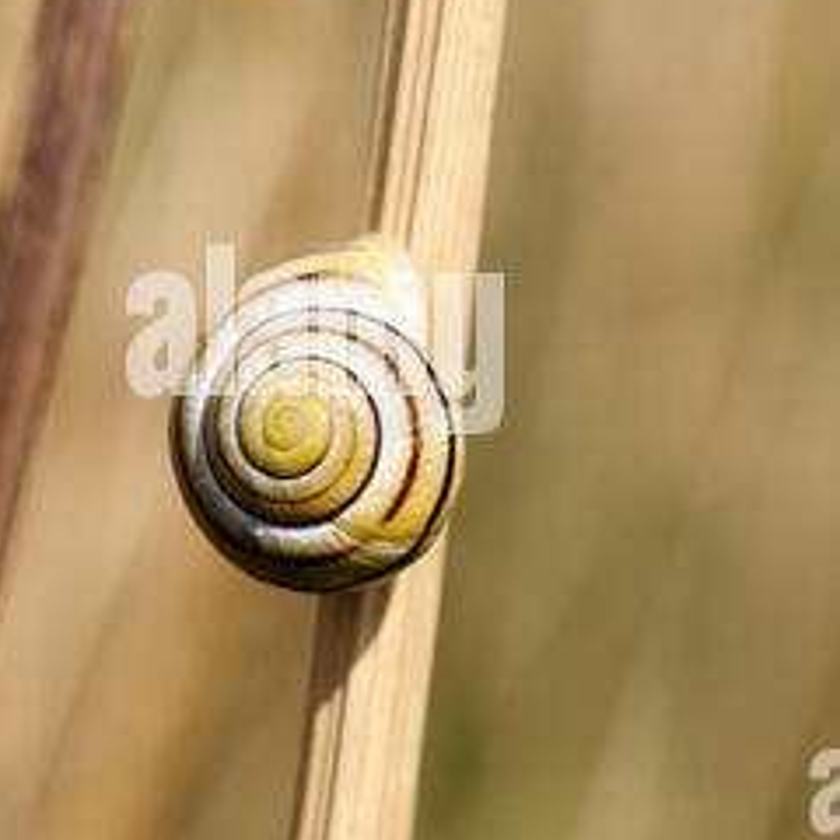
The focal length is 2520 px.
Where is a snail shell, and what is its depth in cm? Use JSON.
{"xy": [320, 425], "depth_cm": 14.7}
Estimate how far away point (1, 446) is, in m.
0.133
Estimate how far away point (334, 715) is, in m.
0.140
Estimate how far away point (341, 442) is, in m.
0.148
